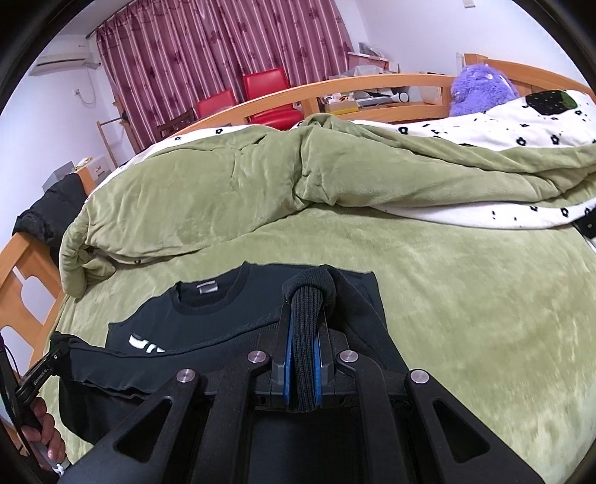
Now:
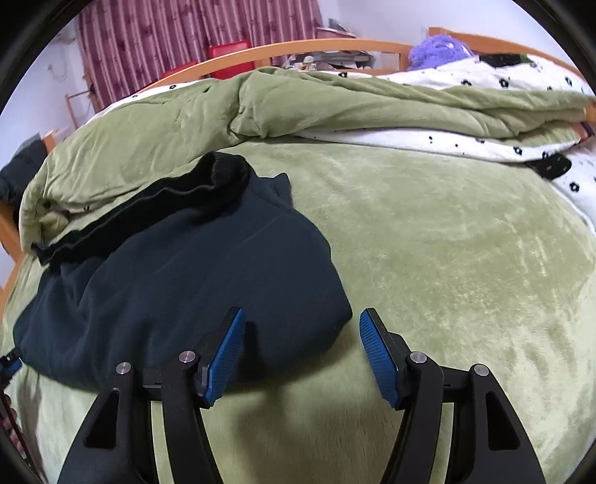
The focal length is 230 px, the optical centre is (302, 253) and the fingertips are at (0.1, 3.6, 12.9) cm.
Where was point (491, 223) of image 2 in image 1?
[540, 315]
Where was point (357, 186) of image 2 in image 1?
[438, 287]
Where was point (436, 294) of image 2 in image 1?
[494, 395]
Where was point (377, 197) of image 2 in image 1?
[455, 301]
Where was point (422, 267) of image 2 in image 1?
[488, 373]
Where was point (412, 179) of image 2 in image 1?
[481, 272]
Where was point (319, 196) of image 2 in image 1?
[405, 299]
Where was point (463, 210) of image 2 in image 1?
[521, 306]
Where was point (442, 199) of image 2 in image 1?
[506, 296]
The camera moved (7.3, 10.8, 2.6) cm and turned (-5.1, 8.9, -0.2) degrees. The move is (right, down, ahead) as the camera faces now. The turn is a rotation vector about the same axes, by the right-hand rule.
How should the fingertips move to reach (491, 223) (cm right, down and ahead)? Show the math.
Match in image 1: (540, 315)
Lens distortion: too large to triangulate
Estimated depth ≈ 21.0 cm
Right of the camera ≈ 23.2 cm
Down from the camera ≈ -3.7 cm
From the fingertips = (right, down, depth) − fingertips = (23.2, -3.7, 21.0) − (0.1, 3.6, 12.9) = (23.1, -7.3, 8.1) cm
Is that point where the fingertips would close? no
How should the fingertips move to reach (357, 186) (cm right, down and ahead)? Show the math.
Match in image 1: (438, 287)
Lens distortion: too large to triangulate
Estimated depth ≈ 28.5 cm
Right of the camera ≈ 7.2 cm
Down from the camera ≈ -8.8 cm
From the fingertips = (right, down, depth) − fingertips = (7.2, -8.8, 28.5) − (0.1, 3.6, 12.9) = (7.1, -12.4, 15.6) cm
Is that point where the fingertips would close? no
